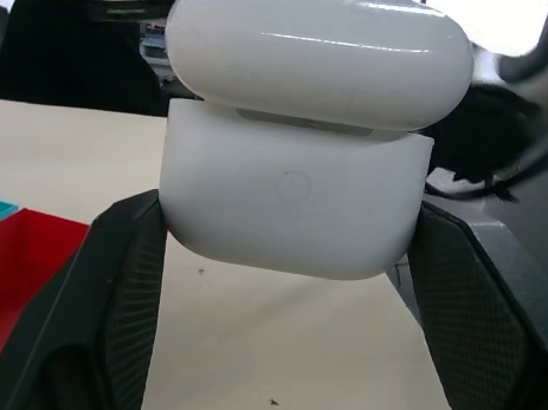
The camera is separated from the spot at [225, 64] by 3 inches.
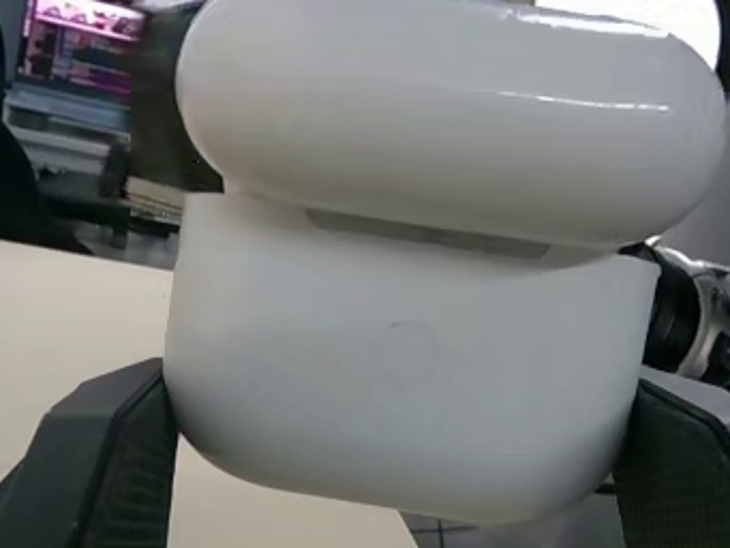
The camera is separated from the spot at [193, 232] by 4 inches.
